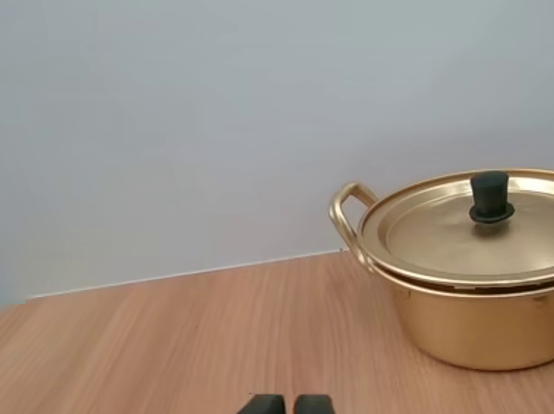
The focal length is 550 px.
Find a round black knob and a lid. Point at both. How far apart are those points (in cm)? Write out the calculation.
Round black knob: at (489, 207), depth ≈ 33.2 cm
Lid: at (512, 226), depth ≈ 32.9 cm
Difference in the image plane ≈ 1.7 cm
Depth difference = 33.2 - 32.9 = 0.3 cm
Straight-line distance = √(difference in the image plane² + depth difference²) = √(1.7² + 0.3²) = 1.7 cm
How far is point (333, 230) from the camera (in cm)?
49.7
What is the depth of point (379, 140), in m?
0.46
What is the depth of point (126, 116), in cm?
44.2
